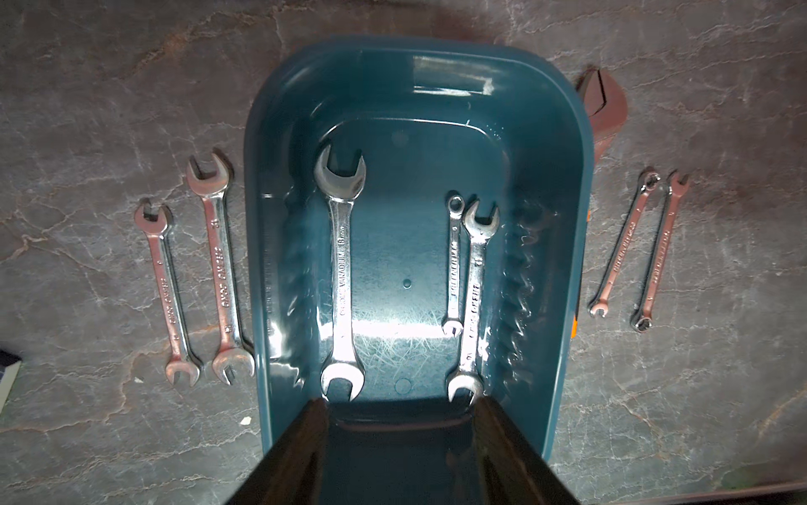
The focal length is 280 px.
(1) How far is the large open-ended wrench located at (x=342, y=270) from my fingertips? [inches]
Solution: I'd put it at 4.6 inches.
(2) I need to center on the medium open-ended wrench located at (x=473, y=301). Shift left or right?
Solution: My answer: right.
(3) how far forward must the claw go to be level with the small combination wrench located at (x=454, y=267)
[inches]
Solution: Roughly 4.6 inches ahead of the tips.
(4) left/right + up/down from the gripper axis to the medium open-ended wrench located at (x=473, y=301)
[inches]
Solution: It's 2.1 inches right and 1.5 inches down.
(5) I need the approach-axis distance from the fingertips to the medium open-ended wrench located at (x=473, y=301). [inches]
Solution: Estimated 4.4 inches.
